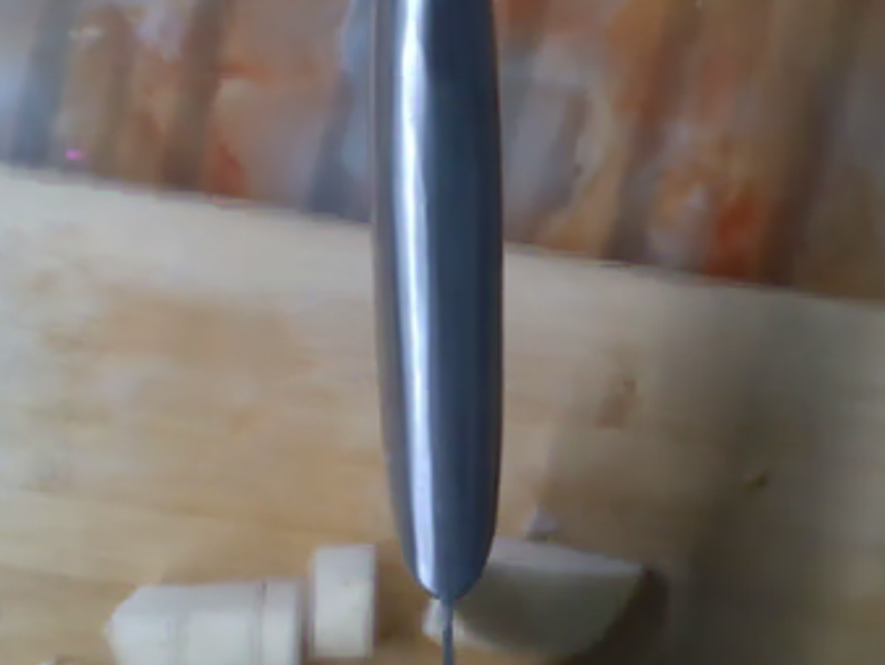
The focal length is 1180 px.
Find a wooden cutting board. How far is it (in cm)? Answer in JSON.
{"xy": [862, 464], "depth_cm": 29.4}
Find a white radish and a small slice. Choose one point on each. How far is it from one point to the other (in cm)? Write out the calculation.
White radish: pixel (543, 606), depth ≈ 29.7 cm
Small slice: pixel (205, 640), depth ≈ 27.4 cm
Gap in the image plane ≈ 8.0 cm
Depth gap = 29.7 − 27.4 = 2.3 cm
Straight-line distance = √(gap in the image plane² + depth gap²) = √(8.0² + 2.3²) = 8.3 cm
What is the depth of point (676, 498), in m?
0.296
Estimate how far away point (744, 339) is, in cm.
29.2
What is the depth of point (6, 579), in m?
0.304
